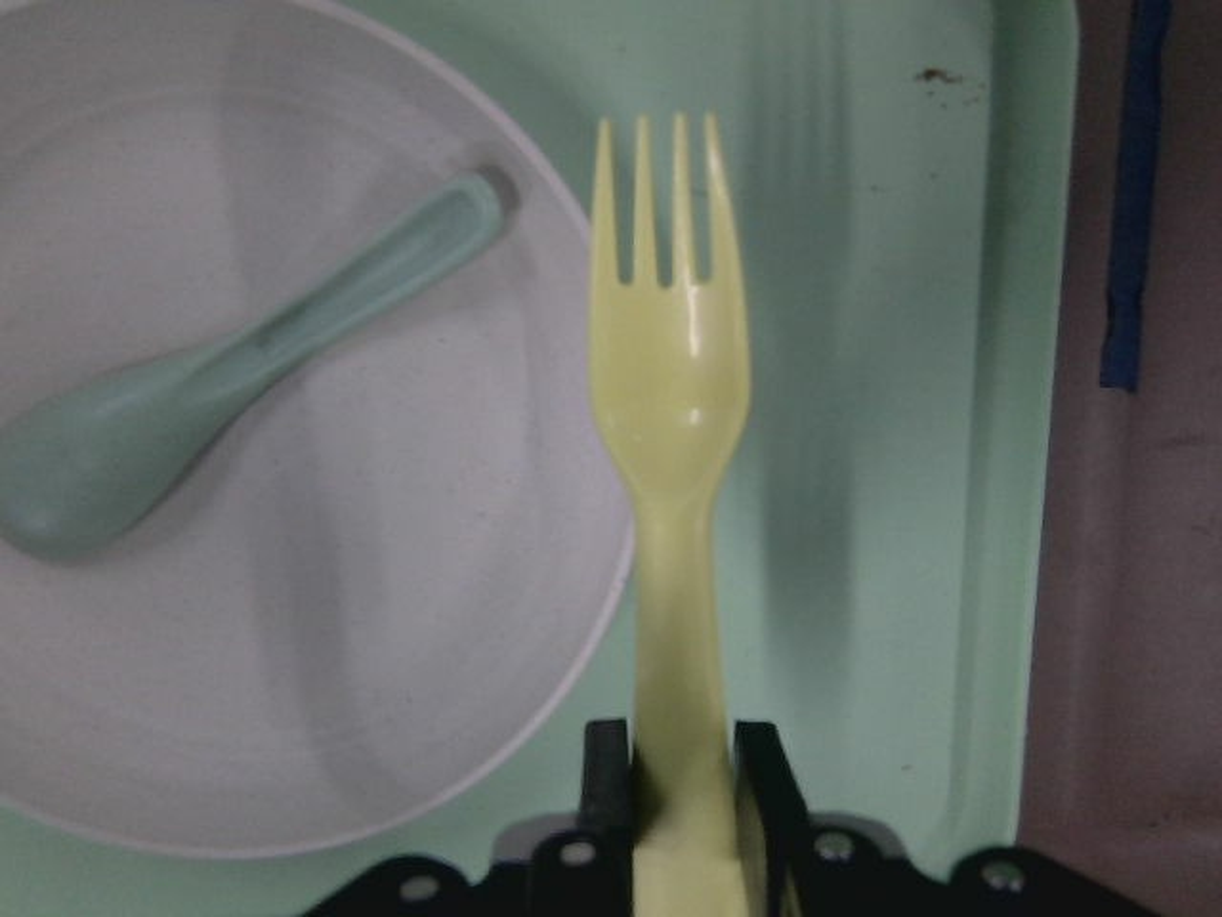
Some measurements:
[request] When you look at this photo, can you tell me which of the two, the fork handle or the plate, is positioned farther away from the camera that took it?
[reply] the plate
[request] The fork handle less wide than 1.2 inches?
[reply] yes
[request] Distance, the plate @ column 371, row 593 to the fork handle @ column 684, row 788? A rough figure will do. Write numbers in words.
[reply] four inches
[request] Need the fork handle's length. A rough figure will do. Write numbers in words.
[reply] two inches
